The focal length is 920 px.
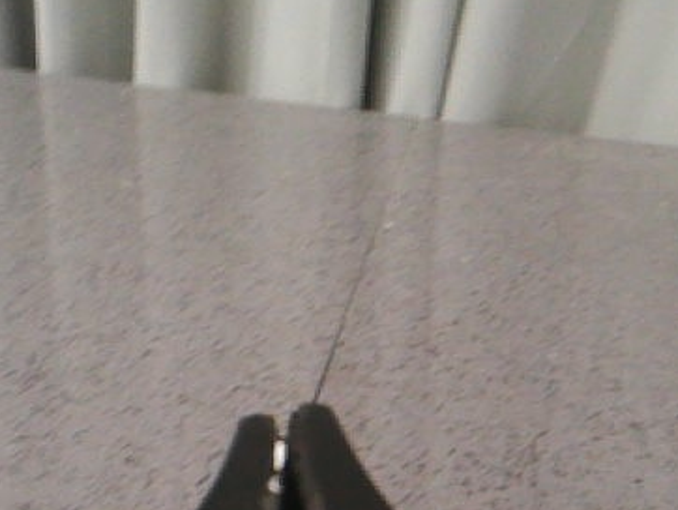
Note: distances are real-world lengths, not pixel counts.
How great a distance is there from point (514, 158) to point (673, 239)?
0.437ft

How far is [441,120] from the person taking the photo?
2.267 feet

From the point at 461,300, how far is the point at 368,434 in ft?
0.387

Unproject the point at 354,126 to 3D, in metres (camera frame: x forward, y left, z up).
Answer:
(0.669, -0.012, 0.093)

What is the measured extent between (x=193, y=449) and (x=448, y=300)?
0.162m

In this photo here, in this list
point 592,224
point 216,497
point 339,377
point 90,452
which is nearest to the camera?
point 216,497

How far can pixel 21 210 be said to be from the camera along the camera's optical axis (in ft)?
1.649

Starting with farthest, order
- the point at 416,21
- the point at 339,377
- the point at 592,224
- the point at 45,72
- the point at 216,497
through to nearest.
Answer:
1. the point at 45,72
2. the point at 416,21
3. the point at 592,224
4. the point at 339,377
5. the point at 216,497

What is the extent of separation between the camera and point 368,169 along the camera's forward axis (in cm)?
59.6

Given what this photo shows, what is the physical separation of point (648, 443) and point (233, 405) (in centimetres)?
15.7

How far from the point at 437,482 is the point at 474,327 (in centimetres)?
11.2

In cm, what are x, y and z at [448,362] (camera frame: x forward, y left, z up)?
(39.8, -4.6, -4.6)

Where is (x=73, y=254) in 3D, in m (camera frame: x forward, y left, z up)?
(0.462, 0.135, 0.000)

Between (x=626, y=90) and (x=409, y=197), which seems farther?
(x=626, y=90)

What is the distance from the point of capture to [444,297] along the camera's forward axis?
45.0 centimetres

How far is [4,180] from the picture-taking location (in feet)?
1.766

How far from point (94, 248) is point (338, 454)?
391 mm

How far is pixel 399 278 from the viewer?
0.465 m

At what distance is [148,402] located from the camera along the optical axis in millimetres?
356

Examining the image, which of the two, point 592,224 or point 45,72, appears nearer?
point 592,224

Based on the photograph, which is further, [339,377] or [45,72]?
[45,72]

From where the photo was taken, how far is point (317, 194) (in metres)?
0.553

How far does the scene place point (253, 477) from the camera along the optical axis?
0.094 meters
